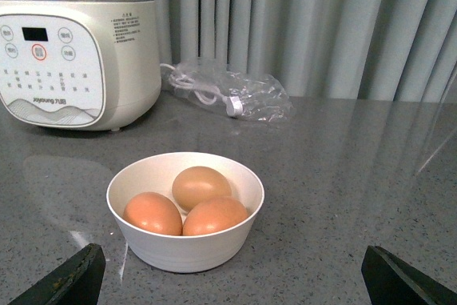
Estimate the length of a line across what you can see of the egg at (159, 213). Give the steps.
Actual span ~ 4.3 cm
Opposite edges: (127, 203), (181, 221)
Apparent span = sqrt((181 - 127)**2 + (221 - 203)**2) = 57 px
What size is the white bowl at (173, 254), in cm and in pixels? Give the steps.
Actual span ~ 10.6 cm
Opposite edges: (112, 212), (256, 212)
Apparent span = 256 - 112 = 144 px
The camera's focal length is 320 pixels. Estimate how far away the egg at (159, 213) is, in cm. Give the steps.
Depth = focal length * actual span / apparent span = 320 * 4.3 / 57 = 24.1 cm
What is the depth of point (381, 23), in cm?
58.2
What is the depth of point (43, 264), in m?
0.238
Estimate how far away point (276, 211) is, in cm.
30.0
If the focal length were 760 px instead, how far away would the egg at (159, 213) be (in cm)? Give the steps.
Depth = focal length * actual span / apparent span = 760 * 4.3 / 57 = 57.3 cm
